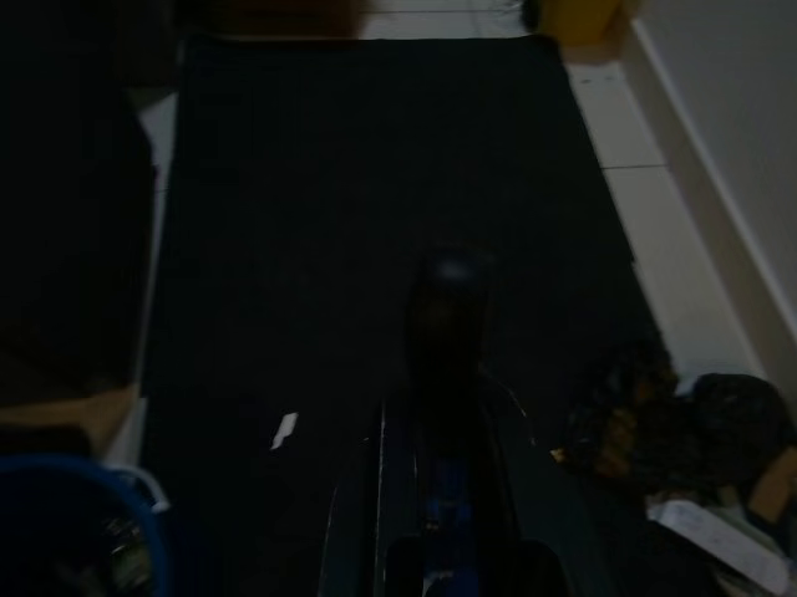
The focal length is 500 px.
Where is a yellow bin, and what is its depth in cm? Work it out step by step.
Pixel: (574, 21)
Edge pixels: (539, 23), (609, 23)
Size in the image = 609 - 539 = 70 px
True size ≈ 15.5 cm
Depth = focal length * true size / size in the image = 500 * 15.5 / 70 = 110.7 cm
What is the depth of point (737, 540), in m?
0.674
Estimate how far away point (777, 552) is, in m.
0.678
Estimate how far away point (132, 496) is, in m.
0.457
